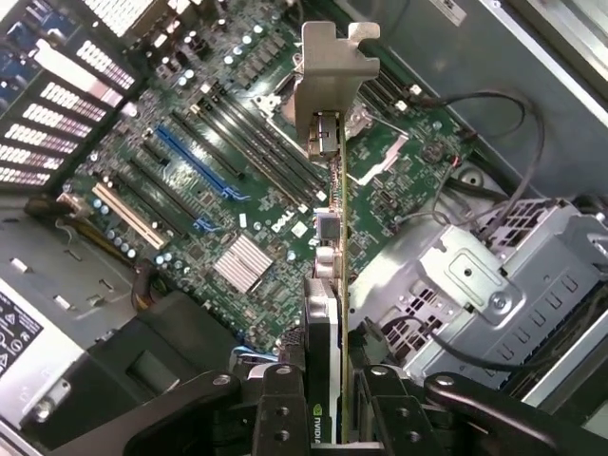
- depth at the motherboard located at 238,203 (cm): 37.3
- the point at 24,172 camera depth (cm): 32.0
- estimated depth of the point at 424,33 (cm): 30.5
